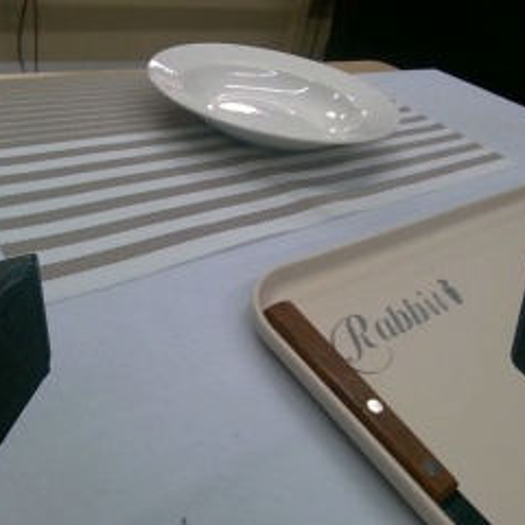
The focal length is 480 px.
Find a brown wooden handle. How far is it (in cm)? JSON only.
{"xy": [359, 399], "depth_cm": 18.0}
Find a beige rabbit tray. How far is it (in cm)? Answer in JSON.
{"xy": [407, 296], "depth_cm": 25.6}
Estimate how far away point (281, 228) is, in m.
0.292
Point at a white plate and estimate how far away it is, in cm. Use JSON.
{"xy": [276, 99], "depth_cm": 45.2}
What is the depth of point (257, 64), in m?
0.465
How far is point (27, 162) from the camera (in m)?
0.300
